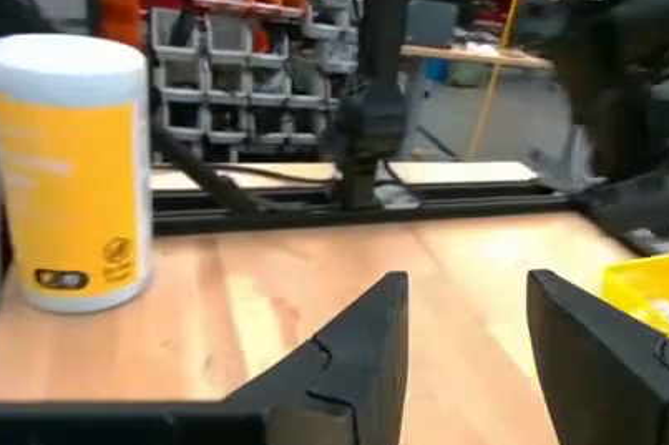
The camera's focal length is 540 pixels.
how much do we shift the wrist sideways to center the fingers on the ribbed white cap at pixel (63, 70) Roughly 25.5 centimeters left.
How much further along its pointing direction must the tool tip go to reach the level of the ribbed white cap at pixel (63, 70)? Looks like 28.3 centimeters.
